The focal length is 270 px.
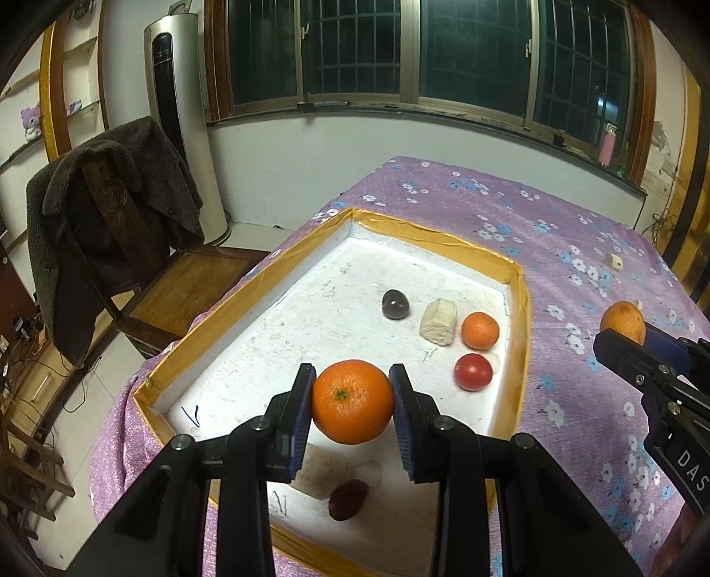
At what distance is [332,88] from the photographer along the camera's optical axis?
1.237 metres

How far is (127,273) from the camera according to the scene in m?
0.605

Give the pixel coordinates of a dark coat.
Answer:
[59,251]

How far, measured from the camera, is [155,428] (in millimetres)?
119

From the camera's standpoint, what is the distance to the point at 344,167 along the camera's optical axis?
1.334 metres

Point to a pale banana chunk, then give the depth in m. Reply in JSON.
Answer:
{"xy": [438, 322], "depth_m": 0.205}

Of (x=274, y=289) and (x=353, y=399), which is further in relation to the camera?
(x=274, y=289)

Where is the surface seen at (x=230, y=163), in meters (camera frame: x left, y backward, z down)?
(0.827, -1.557, -0.928)

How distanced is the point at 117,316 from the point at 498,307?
878mm

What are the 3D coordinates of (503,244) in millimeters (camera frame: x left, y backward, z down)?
(-221, -350, -81)

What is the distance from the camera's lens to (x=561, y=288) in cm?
27.6

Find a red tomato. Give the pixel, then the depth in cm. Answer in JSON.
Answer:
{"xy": [473, 372], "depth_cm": 17.8}

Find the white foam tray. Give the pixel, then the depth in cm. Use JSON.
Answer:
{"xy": [249, 355], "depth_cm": 20.6}

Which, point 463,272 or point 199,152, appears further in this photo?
point 199,152

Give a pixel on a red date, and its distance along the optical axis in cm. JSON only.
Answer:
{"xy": [349, 499], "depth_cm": 12.6}

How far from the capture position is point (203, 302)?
2.126 ft

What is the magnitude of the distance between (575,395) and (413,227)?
0.245 metres

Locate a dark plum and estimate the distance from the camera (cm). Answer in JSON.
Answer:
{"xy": [395, 304], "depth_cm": 23.2}

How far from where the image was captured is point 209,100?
1.250 meters

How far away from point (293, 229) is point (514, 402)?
1758 millimetres

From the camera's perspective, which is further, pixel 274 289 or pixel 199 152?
pixel 199 152

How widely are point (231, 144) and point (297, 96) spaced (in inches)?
22.16

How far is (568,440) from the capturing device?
0.481 feet
